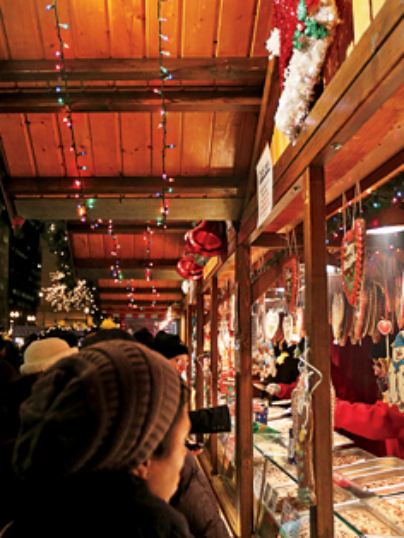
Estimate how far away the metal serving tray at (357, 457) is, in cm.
419.9
